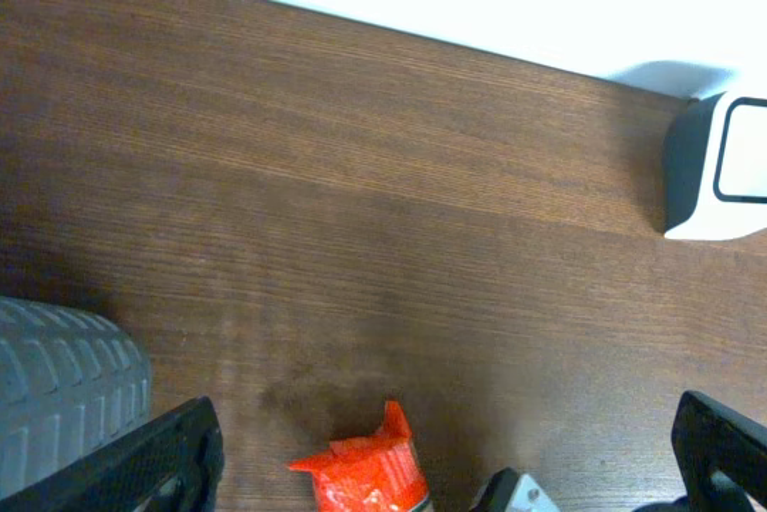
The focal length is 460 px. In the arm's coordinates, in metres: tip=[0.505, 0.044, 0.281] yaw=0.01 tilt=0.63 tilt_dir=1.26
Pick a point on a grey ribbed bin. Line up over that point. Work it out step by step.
Grey ribbed bin: at (71, 364)
Where the gripper would land: (369, 345)
Gap right in the picture ~ -0.156 m
Gap up in the picture ~ -0.004 m
Picture right, in the arm's axes = (cos(yaw), sin(yaw)) = (cos(0.01), sin(0.01)) = (1.000, 0.010)
Picture up, in the arm's axes = (-sin(yaw), cos(yaw)) = (-0.010, 1.000)
Move = gap right * picture right + gap up * picture up = -0.156 * (1.000, 0.010) + (-0.004) * (-0.010, 1.000) = (-0.156, -0.006) m
Goal = tip + move = (0.505, 0.044) + (-0.156, -0.006) = (0.349, 0.038) m
Length of the move = sqrt((-0.156)**2 + (-0.006)**2) = 0.156 m
Lined up to begin with (within 0.02 m)? 0.156 >= 0.02, so no
